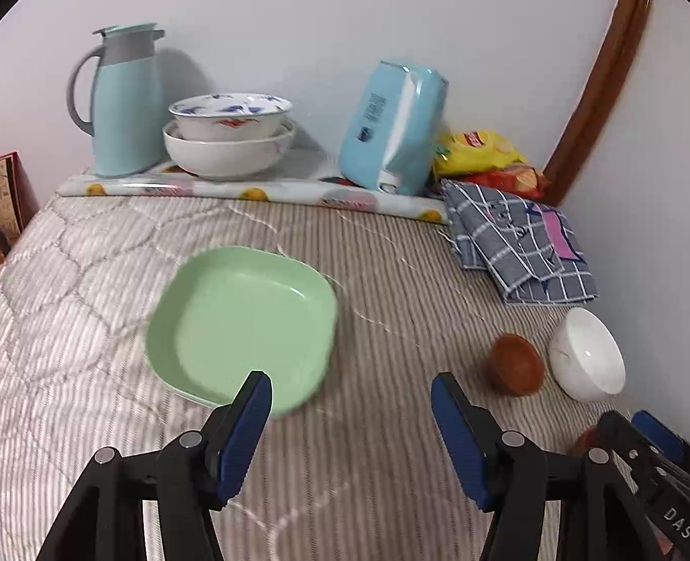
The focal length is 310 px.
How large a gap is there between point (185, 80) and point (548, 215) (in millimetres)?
665

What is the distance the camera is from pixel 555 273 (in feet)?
1.32

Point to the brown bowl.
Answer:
[515, 365]

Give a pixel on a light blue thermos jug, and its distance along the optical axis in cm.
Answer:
[124, 100], 30.3 cm

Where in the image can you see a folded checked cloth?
(520, 243)

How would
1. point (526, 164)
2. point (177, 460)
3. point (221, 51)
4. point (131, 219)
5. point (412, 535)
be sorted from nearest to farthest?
1. point (177, 460)
2. point (412, 535)
3. point (131, 219)
4. point (221, 51)
5. point (526, 164)

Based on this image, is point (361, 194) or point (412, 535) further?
point (361, 194)

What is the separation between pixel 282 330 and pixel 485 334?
22.5 cm

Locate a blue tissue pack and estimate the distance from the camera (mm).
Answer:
(394, 129), 383 mm

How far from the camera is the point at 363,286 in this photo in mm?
336

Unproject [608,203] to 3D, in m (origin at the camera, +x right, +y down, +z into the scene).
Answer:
(0.551, -0.172, 0.469)

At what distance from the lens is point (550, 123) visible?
520 millimetres

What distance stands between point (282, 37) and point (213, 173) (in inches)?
10.36

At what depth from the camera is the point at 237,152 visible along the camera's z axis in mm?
345

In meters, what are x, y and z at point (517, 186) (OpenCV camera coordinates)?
(0.284, -0.160, 0.446)

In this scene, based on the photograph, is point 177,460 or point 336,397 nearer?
point 177,460

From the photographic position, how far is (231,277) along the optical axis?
277mm

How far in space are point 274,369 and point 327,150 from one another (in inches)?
17.39

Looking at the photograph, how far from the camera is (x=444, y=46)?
0.41 m

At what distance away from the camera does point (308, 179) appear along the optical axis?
0.46 m

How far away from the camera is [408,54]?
0.42 meters
